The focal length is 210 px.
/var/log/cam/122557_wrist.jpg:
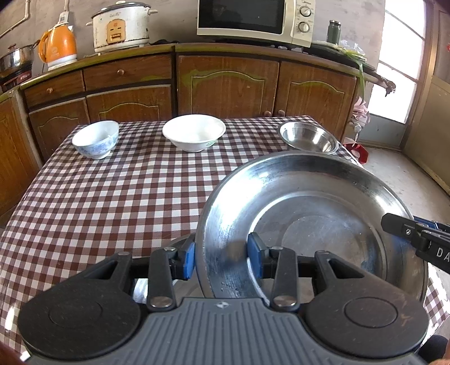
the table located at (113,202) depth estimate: 355mm
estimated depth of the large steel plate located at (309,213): 181mm
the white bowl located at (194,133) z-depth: 530mm
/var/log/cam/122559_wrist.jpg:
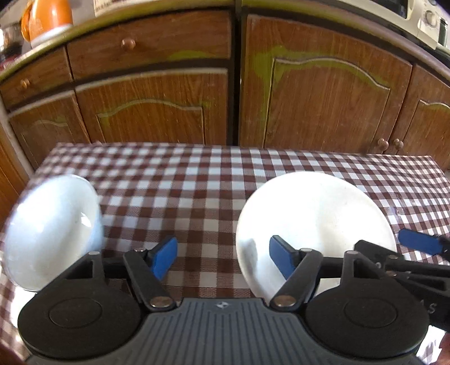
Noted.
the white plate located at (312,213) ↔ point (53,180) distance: 287mm
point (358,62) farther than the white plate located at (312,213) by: 120mm
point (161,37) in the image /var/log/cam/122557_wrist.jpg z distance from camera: 889mm
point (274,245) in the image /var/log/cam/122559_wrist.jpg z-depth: 134mm
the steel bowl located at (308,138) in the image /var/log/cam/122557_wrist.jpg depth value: 549mm
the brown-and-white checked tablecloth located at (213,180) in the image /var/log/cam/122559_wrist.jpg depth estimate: 271mm
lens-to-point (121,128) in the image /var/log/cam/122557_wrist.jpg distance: 600mm
